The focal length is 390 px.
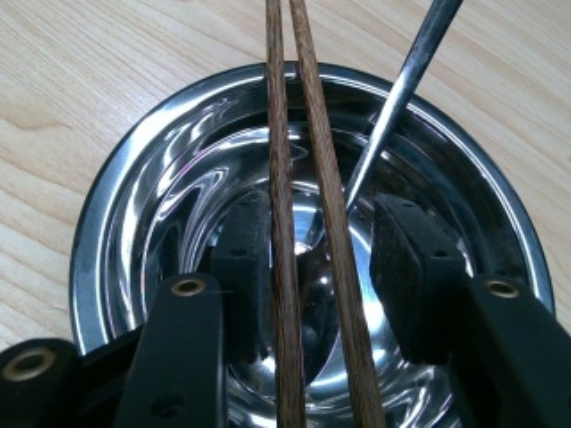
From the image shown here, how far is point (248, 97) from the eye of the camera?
0.127 meters

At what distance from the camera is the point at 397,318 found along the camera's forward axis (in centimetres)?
8.2

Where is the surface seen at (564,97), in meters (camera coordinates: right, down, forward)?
(0.173, -0.072, 0.236)

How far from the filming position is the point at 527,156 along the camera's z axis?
21.0cm

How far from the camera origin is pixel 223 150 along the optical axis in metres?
0.137

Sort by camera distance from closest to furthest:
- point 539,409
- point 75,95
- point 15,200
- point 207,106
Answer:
point 539,409, point 207,106, point 15,200, point 75,95

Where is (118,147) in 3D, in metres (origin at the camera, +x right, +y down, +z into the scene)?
(-0.047, -0.019, 0.110)

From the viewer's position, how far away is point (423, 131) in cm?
13.9

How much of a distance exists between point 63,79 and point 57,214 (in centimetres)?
6.6

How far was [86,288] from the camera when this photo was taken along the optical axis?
3.67 inches

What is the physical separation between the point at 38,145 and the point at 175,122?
8.0cm

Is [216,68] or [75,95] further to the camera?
[216,68]

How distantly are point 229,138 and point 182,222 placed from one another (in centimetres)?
3.3

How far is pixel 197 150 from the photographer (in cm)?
12.7

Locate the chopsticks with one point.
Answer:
[277, 134]

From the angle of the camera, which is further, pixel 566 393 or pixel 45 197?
pixel 45 197

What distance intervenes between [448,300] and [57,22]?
0.210 metres

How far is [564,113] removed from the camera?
0.756 feet
